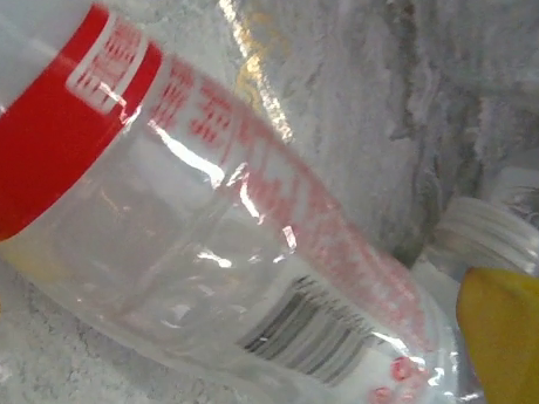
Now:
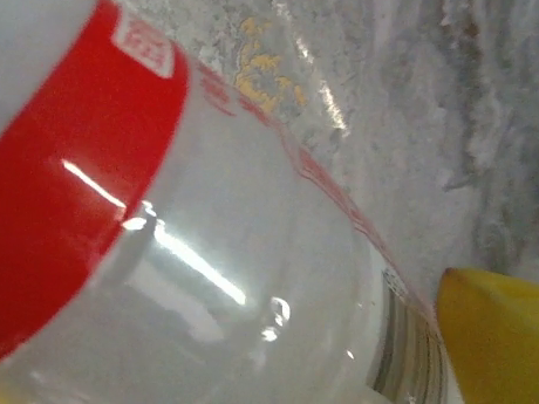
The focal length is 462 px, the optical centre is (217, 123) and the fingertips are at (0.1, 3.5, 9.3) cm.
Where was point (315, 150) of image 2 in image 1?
[295, 94]
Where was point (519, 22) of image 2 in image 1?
[444, 6]
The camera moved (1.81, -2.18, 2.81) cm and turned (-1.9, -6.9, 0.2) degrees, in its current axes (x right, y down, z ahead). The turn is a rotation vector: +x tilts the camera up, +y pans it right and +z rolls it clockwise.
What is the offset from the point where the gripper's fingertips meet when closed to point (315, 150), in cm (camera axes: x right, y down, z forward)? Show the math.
Match in image 1: (295, 94)
Lens distortion: small
With the camera's turn undone = (295, 94) rotated by (1.9, 6.9, -0.2) degrees = (354, 77)
Shift in y = 77 - 150 = -73 px
Pixels from centre = 77 - 123 = -46 px
Depth = (focal length * move down - pixels from centre * move ahead) / shift = (462 * (-2.18) - (-46) * 2.81) / (-73) = (-1007.16 - (-129.26)) / (-73) = -877.9 / (-73) = 12.0 cm
Right of the camera = (x - centre x) * depth / focal length = (315 - 217) * 12.0 / 462 = 2.5 cm
Down from the camera = (y - centre y) * depth / focal length = (150 - 123) * 12.0 / 462 = 0.7 cm
From the fingertips = (right, down, depth) - fingertips = (2.5, 0.7, 12.0) - (0.1, 3.5, 9.3) = (2.4, -2.8, 2.7) cm
Between the fingers? no
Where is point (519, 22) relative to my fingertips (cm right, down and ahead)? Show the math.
Match in image 1: (444, 6)
Lens distortion: small
With the camera's turn undone = (444, 6) rotated by (1.9, 6.9, -0.2) degrees = (520, -20)
Shift in y = -20 - 22 = -42 px
Pixels from centre = -20 - 123 = -143 px
Depth = (focal length * move down - pixels from centre * move ahead) / shift = (462 * (-2.18) - (-143) * 2.81) / (-42) = (-1007.16 - (-401.83)) / (-42) = -605.33 / (-42) = 14.4 cm
Right of the camera = (x - centre x) * depth / focal length = (519 - 217) * 14.4 / 462 = 9.4 cm
Down from the camera = (y - centre y) * depth / focal length = (22 - 123) * 14.4 / 462 = -3.1 cm
From the fingertips = (right, down, depth) - fingertips = (9.4, -3.1, 14.4) - (0.1, 3.5, 9.3) = (9.3, -6.6, 5.1) cm
Between the fingers? no
